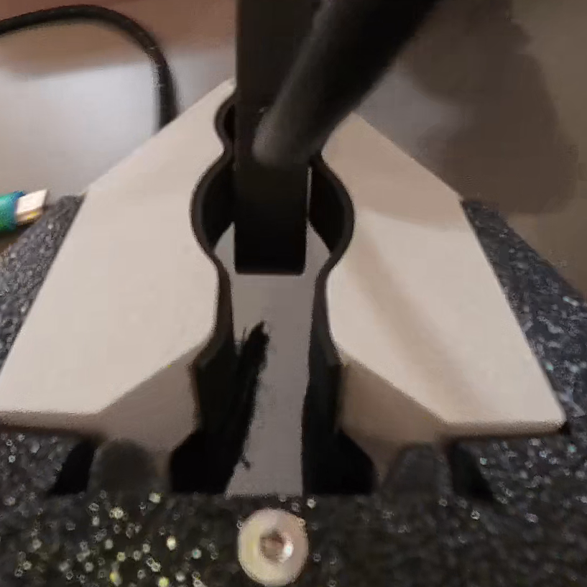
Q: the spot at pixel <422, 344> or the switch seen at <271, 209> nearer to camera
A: The spot at pixel <422, 344> is closer.
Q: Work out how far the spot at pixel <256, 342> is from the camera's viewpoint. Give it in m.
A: Depth: 0.185 m.
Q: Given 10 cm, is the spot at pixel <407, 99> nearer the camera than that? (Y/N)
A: N
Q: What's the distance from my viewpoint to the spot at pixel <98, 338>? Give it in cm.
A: It's 7.5 cm away.
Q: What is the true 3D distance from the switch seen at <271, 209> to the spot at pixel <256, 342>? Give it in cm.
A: That's roughly 8.8 cm.
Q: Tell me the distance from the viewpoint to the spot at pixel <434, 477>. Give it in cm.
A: Estimated at 6.5 cm.
